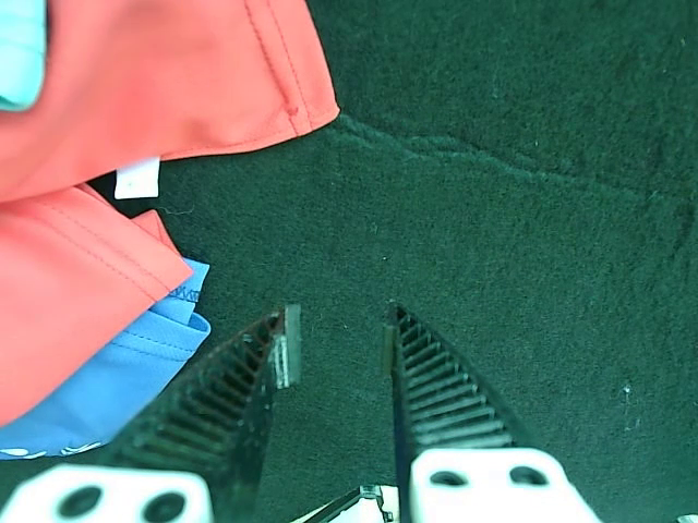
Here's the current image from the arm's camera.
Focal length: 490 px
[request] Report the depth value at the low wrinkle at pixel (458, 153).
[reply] 21.2 cm
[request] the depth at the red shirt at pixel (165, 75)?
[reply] 16.9 cm
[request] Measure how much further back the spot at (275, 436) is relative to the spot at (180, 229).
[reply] 5.1 cm
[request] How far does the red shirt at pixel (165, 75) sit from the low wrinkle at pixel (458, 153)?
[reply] 11.9 cm
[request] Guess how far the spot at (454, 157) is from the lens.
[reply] 21.2 cm
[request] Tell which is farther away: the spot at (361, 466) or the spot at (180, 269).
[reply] The spot at (361, 466)
